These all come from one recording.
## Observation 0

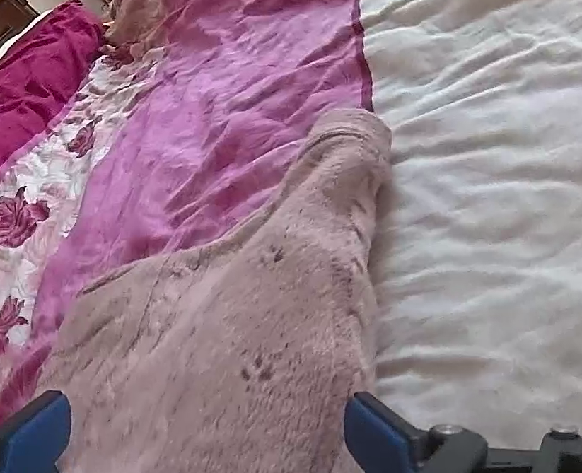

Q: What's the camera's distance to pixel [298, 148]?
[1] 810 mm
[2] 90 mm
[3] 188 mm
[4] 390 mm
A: [4]
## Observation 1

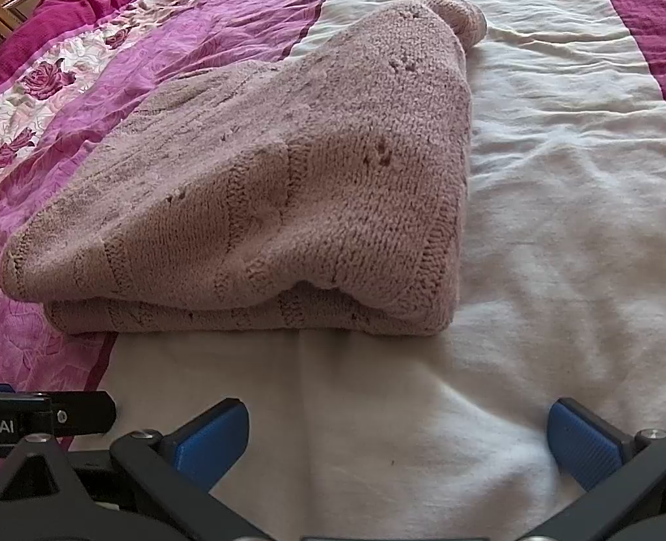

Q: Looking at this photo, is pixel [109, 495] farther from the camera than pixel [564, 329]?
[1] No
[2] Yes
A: [1]
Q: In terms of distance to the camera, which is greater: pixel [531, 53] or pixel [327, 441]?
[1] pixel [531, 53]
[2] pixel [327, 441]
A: [1]
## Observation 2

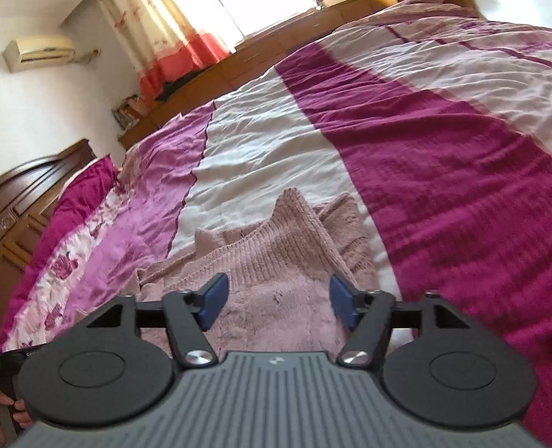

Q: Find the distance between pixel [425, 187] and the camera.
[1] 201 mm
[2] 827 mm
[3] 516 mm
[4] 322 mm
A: [1]
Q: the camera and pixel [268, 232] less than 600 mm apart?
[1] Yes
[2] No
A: [1]
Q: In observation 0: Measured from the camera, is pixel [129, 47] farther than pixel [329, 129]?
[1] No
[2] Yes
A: [2]
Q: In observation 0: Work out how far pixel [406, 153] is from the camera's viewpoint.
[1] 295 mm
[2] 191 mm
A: [1]
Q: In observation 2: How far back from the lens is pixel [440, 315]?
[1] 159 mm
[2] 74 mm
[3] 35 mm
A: [2]
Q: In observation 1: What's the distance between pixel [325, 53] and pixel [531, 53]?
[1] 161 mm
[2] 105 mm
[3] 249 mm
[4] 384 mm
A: [1]
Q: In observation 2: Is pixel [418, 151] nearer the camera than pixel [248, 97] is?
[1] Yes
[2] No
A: [1]
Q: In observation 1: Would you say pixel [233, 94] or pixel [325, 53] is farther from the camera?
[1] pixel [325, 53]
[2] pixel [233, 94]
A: [2]
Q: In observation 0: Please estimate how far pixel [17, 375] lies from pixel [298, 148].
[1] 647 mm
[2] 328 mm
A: [2]
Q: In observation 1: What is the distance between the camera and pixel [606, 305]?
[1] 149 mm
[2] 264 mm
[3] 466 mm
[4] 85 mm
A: [1]
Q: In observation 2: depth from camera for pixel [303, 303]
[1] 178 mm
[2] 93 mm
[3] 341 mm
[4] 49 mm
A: [1]
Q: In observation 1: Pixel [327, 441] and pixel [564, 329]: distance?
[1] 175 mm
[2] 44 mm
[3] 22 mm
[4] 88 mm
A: [4]
